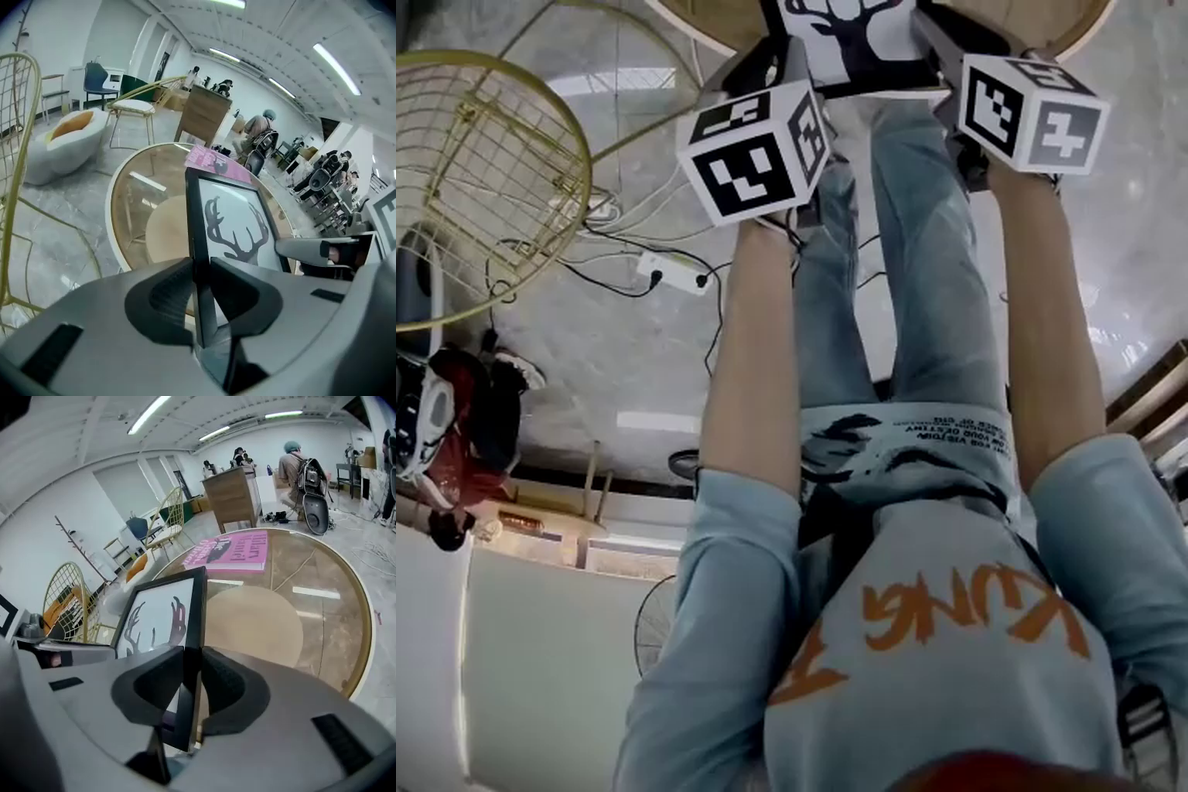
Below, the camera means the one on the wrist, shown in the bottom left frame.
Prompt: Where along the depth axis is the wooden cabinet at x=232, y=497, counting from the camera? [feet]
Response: The distance from the camera to the wooden cabinet at x=232, y=497 is 3.2 feet.

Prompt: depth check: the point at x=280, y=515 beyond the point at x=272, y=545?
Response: yes

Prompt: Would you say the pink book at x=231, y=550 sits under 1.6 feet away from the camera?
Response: yes

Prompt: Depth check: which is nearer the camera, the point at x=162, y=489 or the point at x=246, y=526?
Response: Comparing how far the point at x=162, y=489 and the point at x=246, y=526 are from the camera, the nearer is the point at x=246, y=526.

